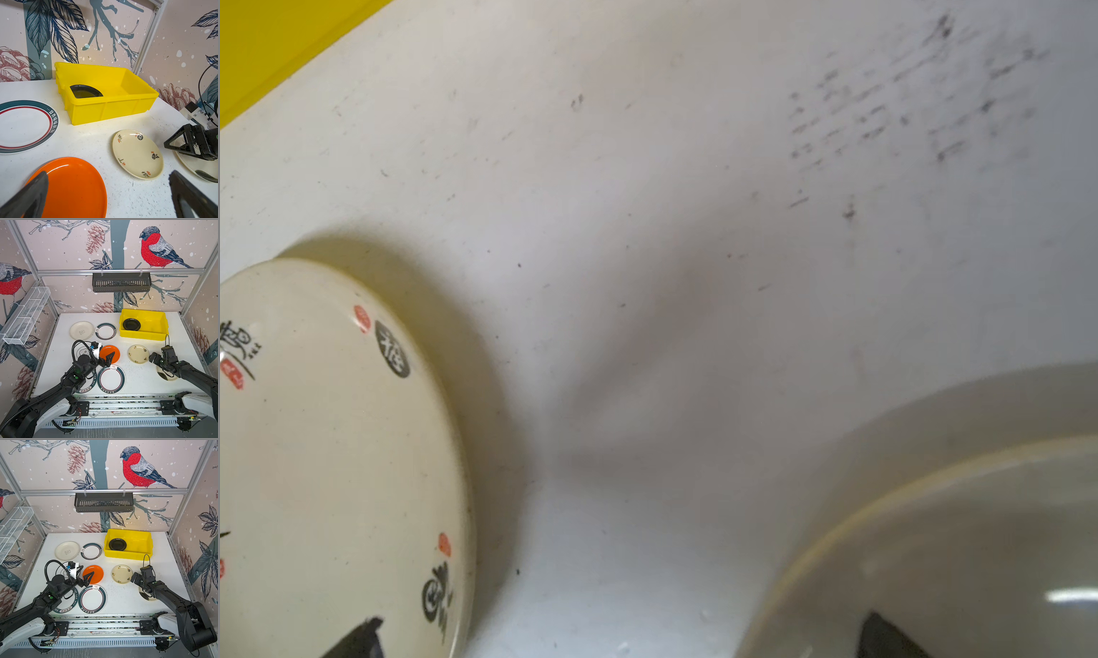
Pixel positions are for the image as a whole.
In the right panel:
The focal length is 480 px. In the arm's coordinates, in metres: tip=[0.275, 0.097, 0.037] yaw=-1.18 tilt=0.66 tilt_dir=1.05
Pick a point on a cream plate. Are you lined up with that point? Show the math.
Cream plate: at (1054, 620)
Going straight down, the gripper lands at: (664, 597)
Gap right in the picture ≈ 0.076 m
Gap up in the picture ≈ 0.008 m, ignoring height (the point only appears below the landing spot because of the viewpoint)
Picture right, in the arm's axes = (cos(yaw), sin(yaw)) = (cos(-1.18), sin(-1.18)) = (0.381, -0.925)
Picture up, in the arm's axes = (-sin(yaw), cos(yaw)) = (0.925, 0.381)
Move = gap right · picture right + gap up · picture up = 0.076 · (0.381, -0.925) + 0.008 · (0.925, 0.381) = (0.036, -0.067) m
Goal = tip + move = (0.275, 0.097) + (0.036, -0.067) = (0.311, 0.030) m
Distance to move = √(0.036² + (-0.067)²) = 0.076 m
Lined up (within 0.02 m)? 0.076 ≥ 0.02, so no
